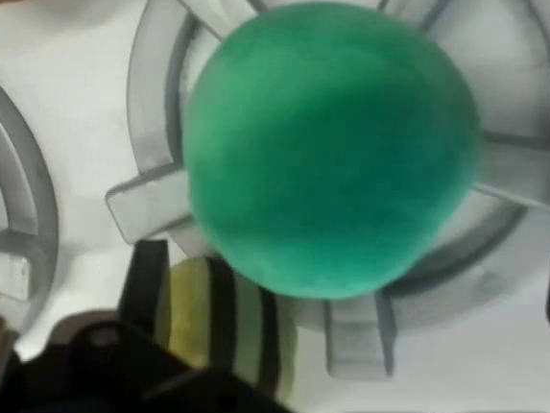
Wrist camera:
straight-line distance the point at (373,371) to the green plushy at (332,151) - 94 mm.
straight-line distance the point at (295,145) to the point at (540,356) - 118 mm.
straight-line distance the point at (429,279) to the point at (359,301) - 22 mm.
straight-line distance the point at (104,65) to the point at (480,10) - 116 mm.
